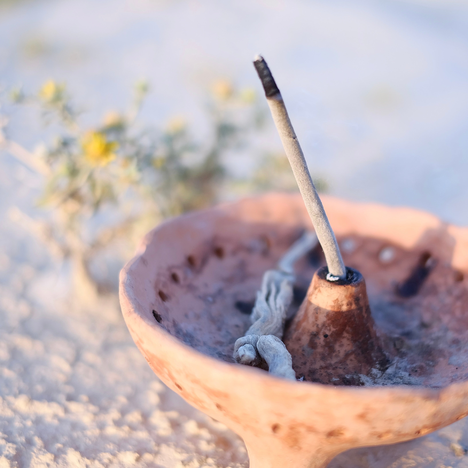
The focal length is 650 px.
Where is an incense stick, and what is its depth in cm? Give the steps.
Location: (300, 171)
Opposite edges: (257, 55), (341, 278)
Apparent size = sqrt((341 - 257)^2 + (278 - 55)^2) = 238 px
Physical size ≈ 6.1 cm
Depth = focal length * physical size / apparent size = 650 * 6.1 / 238 = 16.7 cm
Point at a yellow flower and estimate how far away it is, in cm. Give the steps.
Location: (98, 149)
Opposite edges: (84, 136), (112, 160)
Apparent size = sqrt((112 - 84)^2 + (160 - 136)^2) = 37 px
Physical size ≈ 1.4 cm
Depth = focal length * physical size / apparent size = 650 * 1.4 / 37 = 24.6 cm
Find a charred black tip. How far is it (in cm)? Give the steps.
Location: (266, 76)
Opposite edges: (257, 55), (274, 95)
Apparent size = sqrt((274 - 257)^2 + (95 - 55)^2) = 43 px
Physical size ≈ 1.0 cm
Depth = focal length * physical size / apparent size = 650 * 1.0 / 43 = 15.1 cm
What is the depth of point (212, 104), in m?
0.31
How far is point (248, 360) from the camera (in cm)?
16.8
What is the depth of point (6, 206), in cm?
35.6
